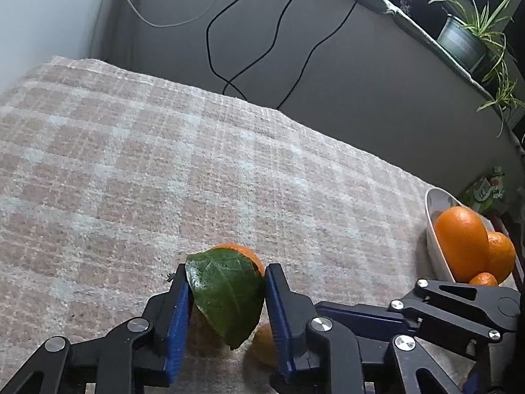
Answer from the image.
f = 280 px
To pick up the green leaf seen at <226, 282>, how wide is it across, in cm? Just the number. 2.9
